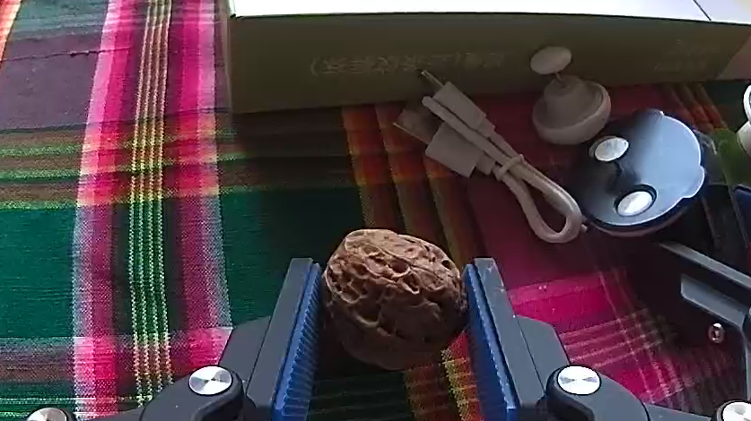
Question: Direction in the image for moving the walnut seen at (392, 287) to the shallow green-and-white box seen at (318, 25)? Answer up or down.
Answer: up

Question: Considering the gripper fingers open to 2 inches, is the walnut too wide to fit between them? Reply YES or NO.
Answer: NO

